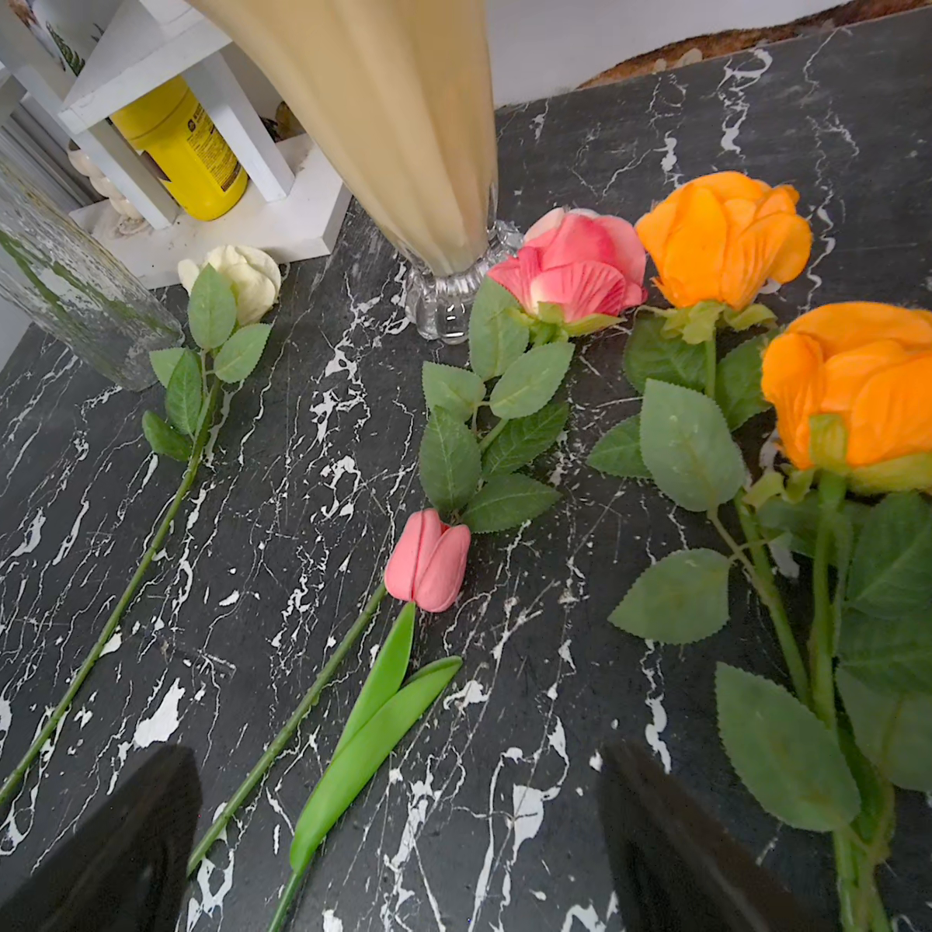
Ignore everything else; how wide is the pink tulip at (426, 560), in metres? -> 0.035 metres
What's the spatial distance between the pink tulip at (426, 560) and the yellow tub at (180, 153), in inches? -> 16.8 inches
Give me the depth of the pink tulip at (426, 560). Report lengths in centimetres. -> 24.7 centimetres
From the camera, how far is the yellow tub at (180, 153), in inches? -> 18.3 inches
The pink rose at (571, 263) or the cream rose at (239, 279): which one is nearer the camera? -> the pink rose
